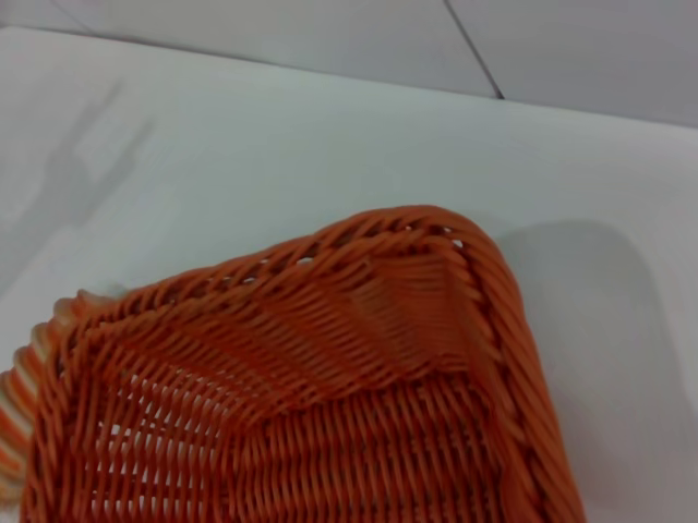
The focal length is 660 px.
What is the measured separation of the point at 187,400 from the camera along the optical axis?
11.41 inches

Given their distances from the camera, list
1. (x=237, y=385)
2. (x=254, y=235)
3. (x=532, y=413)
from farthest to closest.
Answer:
(x=254, y=235) > (x=237, y=385) > (x=532, y=413)

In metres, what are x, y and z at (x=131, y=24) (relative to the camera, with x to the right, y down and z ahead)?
(-0.170, -0.180, 0.503)

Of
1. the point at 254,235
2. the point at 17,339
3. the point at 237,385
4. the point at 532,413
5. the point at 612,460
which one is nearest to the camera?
the point at 532,413

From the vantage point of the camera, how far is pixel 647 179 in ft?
0.891

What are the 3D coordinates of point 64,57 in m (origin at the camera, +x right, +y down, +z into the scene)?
(-0.251, -0.178, 0.574)

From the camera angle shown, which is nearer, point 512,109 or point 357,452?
point 357,452

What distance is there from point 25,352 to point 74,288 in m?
0.089

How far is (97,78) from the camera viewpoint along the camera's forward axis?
0.531 metres

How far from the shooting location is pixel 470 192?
12.31 inches

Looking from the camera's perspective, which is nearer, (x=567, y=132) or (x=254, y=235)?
(x=567, y=132)

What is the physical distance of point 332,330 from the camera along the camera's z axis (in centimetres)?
26.0

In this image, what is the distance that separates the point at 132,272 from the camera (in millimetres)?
417

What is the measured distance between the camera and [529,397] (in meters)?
0.191

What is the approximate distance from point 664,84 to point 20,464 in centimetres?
35.1

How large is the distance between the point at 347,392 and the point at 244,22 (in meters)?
0.240

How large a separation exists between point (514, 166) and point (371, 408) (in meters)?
0.128

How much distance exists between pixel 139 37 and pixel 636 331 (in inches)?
17.06

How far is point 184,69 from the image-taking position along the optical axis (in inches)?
18.71

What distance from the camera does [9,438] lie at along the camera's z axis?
0.344 m

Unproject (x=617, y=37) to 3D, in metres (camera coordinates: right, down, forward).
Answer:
(0.096, -0.083, 0.246)

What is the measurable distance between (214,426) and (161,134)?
239 mm

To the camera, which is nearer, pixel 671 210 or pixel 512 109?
pixel 671 210
